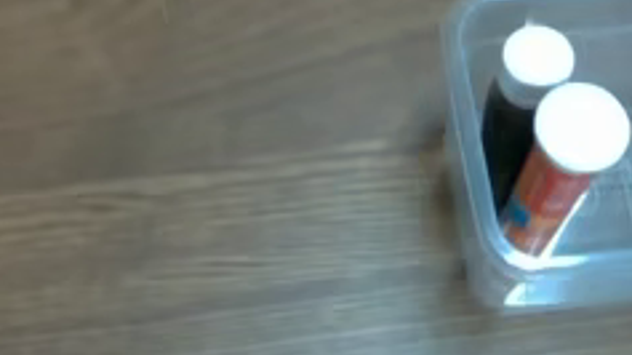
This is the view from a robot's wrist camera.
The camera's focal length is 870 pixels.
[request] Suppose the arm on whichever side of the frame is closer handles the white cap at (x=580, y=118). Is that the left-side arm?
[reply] no
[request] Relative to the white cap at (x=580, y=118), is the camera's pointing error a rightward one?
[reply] no
